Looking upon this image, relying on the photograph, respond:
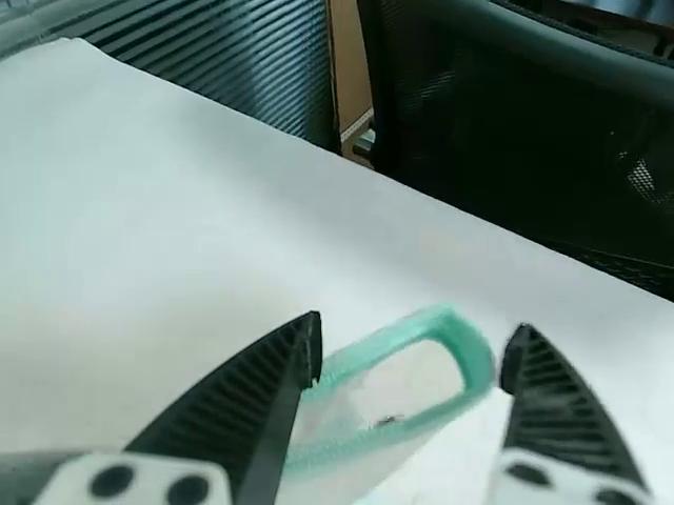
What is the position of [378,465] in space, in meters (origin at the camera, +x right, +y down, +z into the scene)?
(0.019, 0.134, 0.299)

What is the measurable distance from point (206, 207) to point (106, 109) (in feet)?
0.625

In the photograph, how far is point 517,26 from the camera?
29.9 cm

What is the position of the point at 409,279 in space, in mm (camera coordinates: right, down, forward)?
(50, 22, 389)

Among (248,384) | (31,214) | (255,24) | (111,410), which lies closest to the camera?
(248,384)

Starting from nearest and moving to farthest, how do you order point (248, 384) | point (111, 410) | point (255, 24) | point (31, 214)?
point (248, 384)
point (111, 410)
point (31, 214)
point (255, 24)

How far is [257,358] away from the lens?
10.8 centimetres

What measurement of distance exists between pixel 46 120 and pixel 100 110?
53 millimetres

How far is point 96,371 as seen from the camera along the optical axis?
326mm

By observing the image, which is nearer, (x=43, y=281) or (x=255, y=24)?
(x=43, y=281)

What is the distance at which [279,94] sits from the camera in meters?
1.226

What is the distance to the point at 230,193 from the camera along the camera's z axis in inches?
17.33

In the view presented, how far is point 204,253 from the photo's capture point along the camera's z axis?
39.5cm

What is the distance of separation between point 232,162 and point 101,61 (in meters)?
0.248

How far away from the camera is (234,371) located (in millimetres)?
103

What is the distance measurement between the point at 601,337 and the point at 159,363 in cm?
32.7

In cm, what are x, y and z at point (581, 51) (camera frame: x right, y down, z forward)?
(14.0, -12.1, 28.6)

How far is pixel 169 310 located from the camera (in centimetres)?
36.0

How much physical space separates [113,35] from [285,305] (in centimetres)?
60.5

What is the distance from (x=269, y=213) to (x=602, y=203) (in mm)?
310

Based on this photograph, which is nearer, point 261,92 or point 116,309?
point 116,309

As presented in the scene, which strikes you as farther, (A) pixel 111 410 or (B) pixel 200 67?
(B) pixel 200 67

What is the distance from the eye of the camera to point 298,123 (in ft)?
4.465
